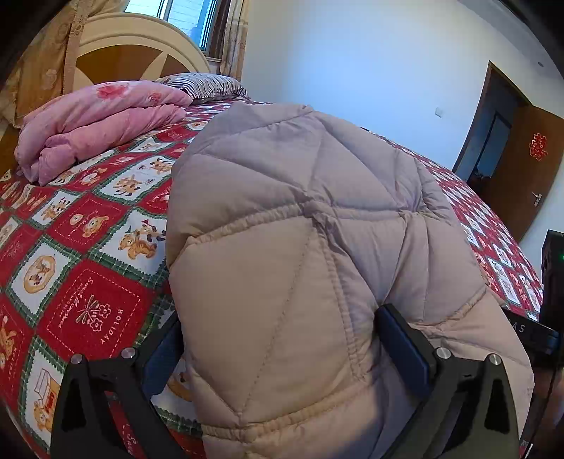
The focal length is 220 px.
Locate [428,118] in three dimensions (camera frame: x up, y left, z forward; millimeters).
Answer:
(1266, -1463, 1582)

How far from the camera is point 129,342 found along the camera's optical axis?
0.113m

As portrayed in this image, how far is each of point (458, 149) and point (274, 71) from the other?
6.926ft

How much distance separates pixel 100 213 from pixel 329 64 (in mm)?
2166

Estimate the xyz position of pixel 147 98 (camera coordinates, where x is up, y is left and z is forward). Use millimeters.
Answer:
(384, 363, 398)

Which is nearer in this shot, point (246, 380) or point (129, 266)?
point (246, 380)

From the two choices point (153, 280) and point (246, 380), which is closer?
point (246, 380)

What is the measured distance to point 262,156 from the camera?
10.2 centimetres

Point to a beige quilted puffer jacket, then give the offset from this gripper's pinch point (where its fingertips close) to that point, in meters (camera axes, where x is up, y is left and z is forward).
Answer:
[302,268], offset (0.025, -0.008, -0.045)

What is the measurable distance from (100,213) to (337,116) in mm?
2137

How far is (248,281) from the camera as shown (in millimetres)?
80

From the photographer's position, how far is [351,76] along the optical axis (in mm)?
1526

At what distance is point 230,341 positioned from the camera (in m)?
0.073

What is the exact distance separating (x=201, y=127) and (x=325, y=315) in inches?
23.99

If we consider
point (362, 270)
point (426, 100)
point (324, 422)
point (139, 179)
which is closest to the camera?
point (324, 422)

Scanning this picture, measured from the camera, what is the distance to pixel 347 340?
0.270ft

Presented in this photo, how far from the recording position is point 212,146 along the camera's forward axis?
0.353ft

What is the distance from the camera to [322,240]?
91 millimetres
